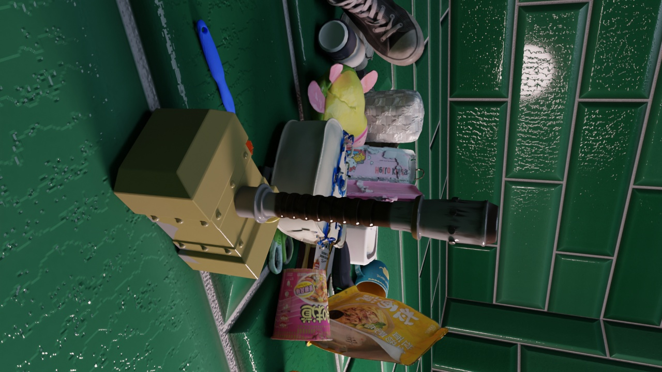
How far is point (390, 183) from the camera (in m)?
1.034
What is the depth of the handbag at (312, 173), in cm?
74.6
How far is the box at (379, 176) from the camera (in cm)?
98.7
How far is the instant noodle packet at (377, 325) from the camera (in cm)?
88.9
